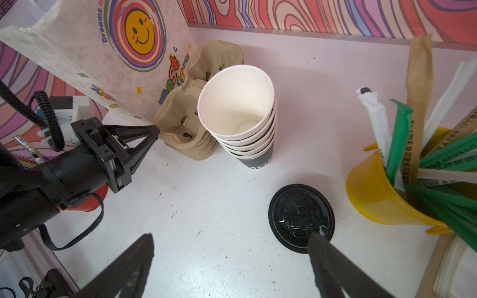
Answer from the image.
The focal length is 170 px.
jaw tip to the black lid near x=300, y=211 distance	20.8cm
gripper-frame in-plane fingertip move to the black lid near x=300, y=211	right: 11.0cm / down: 11.4cm
